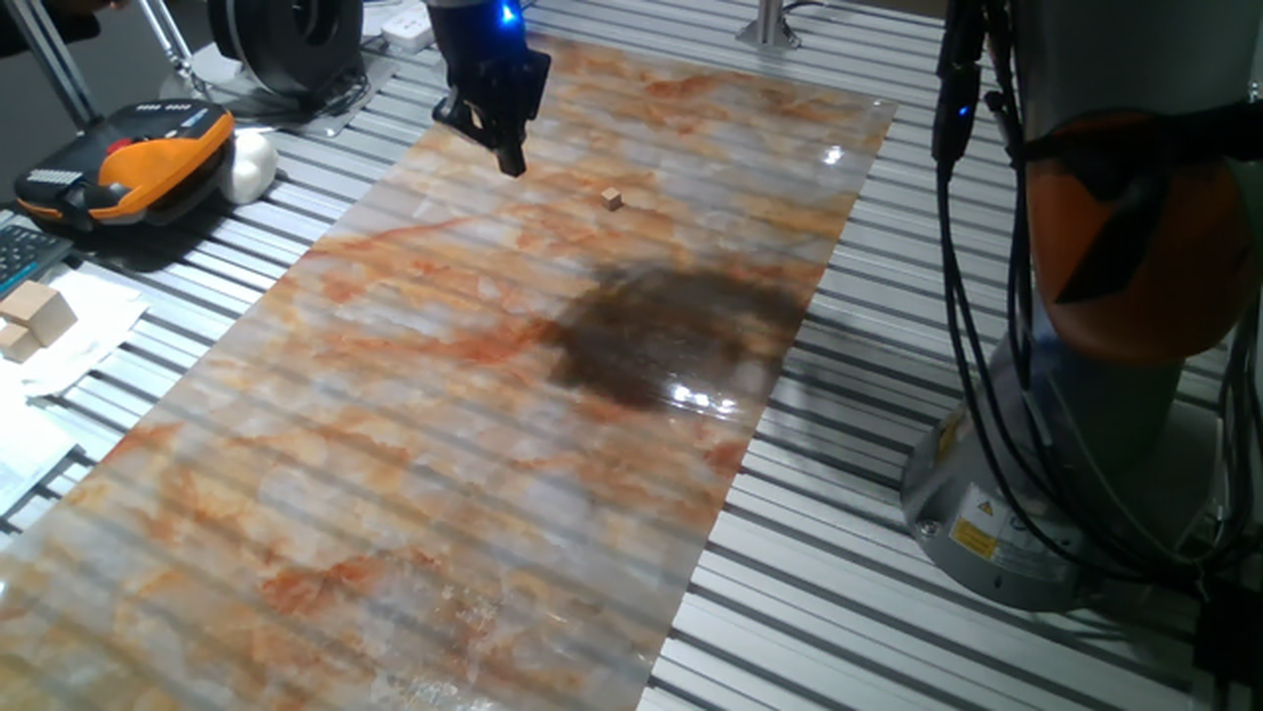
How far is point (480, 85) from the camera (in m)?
0.761
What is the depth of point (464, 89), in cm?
75.1
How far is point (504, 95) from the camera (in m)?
0.788
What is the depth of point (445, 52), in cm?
74.0
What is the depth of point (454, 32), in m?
0.719
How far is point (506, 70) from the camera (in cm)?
77.6
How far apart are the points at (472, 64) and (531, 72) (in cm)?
8.0
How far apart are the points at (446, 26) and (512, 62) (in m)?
0.070
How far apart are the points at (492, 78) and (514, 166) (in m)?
0.095
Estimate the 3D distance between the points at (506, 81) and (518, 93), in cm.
1.5
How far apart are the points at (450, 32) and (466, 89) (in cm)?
4.8
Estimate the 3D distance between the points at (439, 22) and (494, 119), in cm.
9.5
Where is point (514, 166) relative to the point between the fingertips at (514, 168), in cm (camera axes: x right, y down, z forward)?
0.2, 0.2, -1.7
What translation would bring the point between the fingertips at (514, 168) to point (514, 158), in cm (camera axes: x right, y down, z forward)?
0.3, -0.5, -2.1
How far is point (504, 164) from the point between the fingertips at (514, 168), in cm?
2.3
